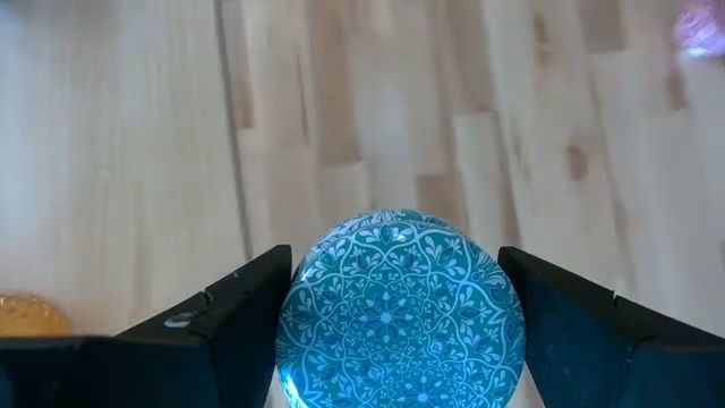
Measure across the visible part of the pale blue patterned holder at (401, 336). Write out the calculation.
Real span ≈ 5.5 cm
Edges: (282, 308), (520, 308)
Span in pixels = 520 − 282 = 238 px
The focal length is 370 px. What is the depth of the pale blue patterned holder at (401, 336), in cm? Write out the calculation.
Depth = focal length × real span / span in pixels = 370 × 5.5 / 238 = 8.6 cm
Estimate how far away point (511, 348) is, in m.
0.08
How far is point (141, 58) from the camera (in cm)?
18.6
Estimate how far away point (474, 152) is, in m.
0.34
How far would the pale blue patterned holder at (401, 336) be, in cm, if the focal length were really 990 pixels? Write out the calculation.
Depth = focal length × real span / span in pixels = 990 × 5.5 / 238 = 22.9 cm
